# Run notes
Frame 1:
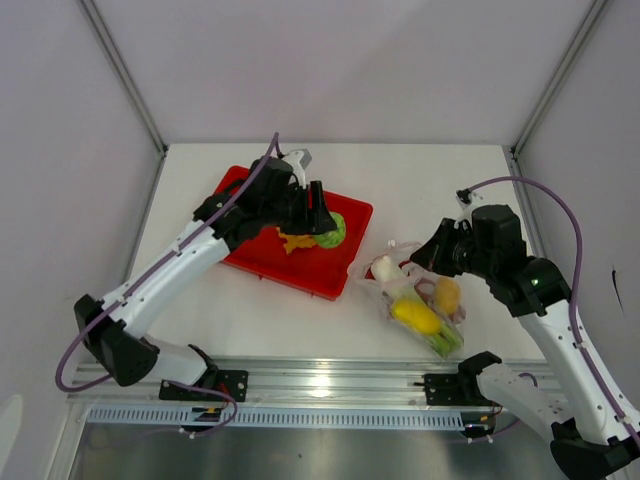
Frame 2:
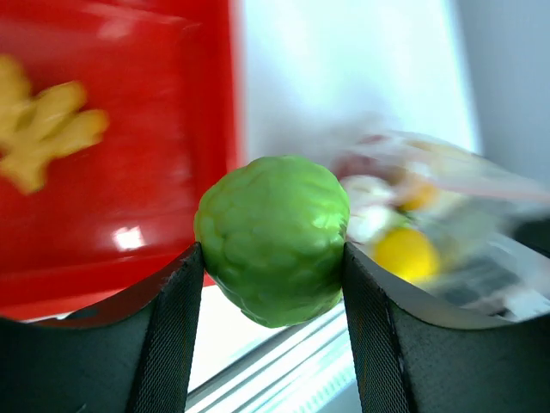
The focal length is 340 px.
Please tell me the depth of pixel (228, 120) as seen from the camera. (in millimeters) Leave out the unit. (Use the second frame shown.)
326
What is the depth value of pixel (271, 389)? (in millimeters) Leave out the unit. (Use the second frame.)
452
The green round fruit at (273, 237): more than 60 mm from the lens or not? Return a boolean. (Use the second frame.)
True
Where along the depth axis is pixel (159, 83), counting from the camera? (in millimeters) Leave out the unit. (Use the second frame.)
356
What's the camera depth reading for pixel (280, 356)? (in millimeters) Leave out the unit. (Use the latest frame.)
455
